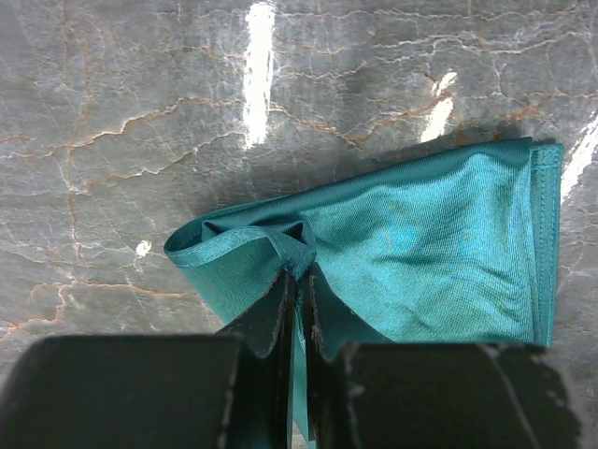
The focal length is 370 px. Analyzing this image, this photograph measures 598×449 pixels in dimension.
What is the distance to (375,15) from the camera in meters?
0.122

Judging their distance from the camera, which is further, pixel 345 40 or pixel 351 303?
pixel 351 303

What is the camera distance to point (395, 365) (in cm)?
3.2

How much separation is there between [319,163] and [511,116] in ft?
0.244

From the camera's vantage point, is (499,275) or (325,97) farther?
(499,275)

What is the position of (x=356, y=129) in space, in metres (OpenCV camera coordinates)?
(0.020, -0.038, 0.144)

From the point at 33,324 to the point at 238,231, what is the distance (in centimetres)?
18.8

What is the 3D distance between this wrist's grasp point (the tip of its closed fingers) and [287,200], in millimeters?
32

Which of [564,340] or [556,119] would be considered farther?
[564,340]

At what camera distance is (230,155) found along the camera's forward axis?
157 mm

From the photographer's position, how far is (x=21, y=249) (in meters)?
0.204

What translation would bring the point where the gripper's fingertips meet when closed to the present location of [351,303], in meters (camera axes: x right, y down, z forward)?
(0.026, 0.021, 0.040)

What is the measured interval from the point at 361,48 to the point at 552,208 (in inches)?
3.95

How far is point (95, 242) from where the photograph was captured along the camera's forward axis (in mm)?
194

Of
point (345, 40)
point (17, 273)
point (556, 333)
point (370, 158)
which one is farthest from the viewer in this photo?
point (17, 273)

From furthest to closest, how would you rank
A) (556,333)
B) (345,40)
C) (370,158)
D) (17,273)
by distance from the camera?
(17,273) > (556,333) > (370,158) > (345,40)

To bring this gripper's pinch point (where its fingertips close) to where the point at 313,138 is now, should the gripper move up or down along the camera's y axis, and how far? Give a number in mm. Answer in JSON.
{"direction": "up", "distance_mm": 54}

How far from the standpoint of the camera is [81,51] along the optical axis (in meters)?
0.140

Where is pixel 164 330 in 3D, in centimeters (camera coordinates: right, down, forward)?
(-8.7, 6.5, 22.7)

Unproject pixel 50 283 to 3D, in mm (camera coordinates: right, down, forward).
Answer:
(-152, 35, 217)

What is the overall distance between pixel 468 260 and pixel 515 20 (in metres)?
0.095

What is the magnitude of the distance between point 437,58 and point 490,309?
0.396 ft

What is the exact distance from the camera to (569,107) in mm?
130

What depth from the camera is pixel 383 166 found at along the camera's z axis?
0.151m

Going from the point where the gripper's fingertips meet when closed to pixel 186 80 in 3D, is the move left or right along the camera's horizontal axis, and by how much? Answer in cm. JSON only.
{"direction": "left", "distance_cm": 4.4}

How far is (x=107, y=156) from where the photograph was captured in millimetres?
164

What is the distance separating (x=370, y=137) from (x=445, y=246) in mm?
60
